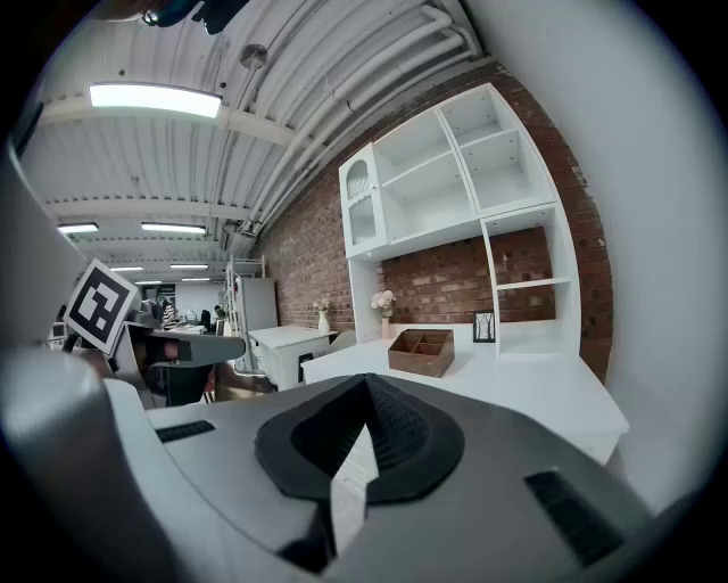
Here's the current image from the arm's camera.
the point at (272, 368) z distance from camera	137.6 cm
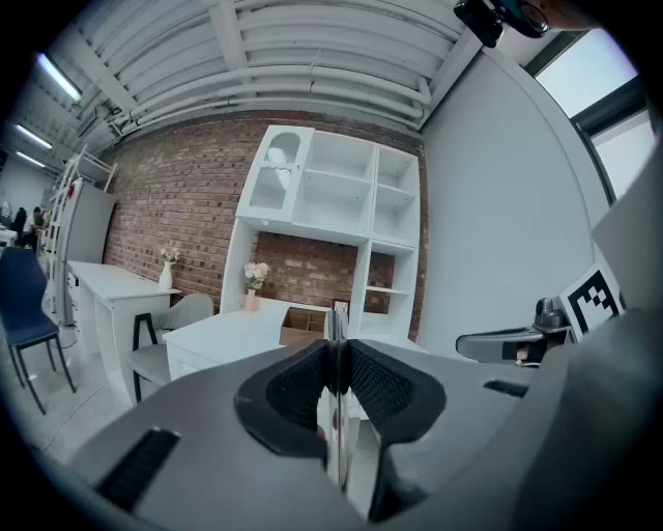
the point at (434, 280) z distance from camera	104.3 cm
